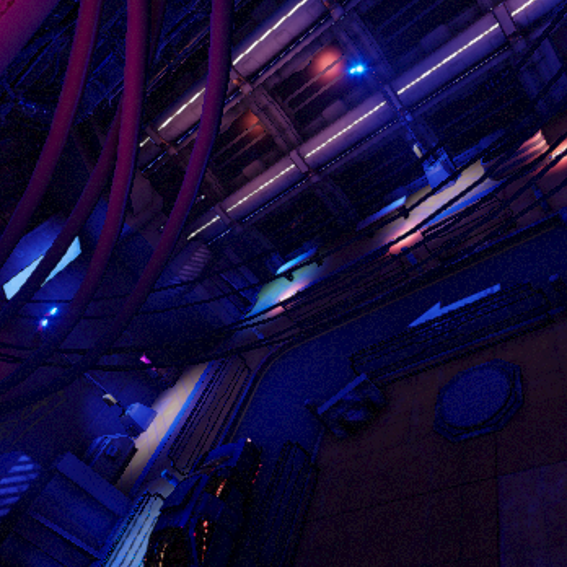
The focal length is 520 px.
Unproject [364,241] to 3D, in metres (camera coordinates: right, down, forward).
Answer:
(3.67, -1.83, 22.67)

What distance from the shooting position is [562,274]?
472 inches

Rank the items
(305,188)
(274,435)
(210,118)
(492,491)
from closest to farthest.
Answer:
(210,118) < (492,491) < (274,435) < (305,188)

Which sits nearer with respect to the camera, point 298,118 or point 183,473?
point 183,473

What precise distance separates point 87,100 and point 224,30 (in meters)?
15.7

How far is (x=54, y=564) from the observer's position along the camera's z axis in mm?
15824

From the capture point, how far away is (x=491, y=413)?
9827mm

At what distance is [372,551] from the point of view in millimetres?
9464

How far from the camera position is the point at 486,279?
1414 centimetres

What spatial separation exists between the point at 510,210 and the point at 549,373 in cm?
645

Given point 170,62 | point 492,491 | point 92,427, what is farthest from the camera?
point 92,427

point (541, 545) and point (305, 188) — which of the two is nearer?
point (541, 545)

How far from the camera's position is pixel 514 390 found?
9.88m

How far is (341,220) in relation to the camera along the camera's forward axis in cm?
2490

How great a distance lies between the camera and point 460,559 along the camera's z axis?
26.5 feet

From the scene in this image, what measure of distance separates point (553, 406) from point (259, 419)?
9925 mm

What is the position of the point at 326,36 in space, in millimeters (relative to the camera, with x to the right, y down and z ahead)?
(1842, -9814, 20731)

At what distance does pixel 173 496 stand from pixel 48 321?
36.6 feet

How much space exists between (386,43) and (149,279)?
19730 mm

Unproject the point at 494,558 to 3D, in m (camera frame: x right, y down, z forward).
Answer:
(3.29, 4.25, 7.69)

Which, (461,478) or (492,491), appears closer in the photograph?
(492,491)

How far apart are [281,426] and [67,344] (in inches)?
458

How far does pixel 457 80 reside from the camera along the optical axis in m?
19.5
